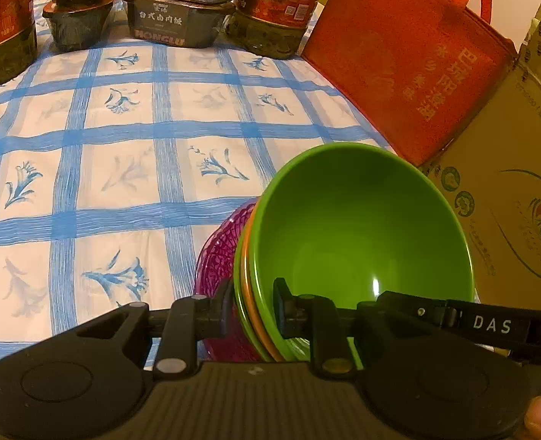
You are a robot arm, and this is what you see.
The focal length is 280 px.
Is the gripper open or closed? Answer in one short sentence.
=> The gripper is at least partly open, with a gap between its black fingertips.
Could you check if the spot at pixel column 67, row 152 is closer to the camera than 5 in?
=> No
Please tell me whether the green bowl at column 357, row 226 or the red bag at column 407, row 69 is farther from the camera. Reply in plain English.
=> The red bag is deeper.
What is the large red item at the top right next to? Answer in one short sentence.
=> It is next to a brown box or bag.
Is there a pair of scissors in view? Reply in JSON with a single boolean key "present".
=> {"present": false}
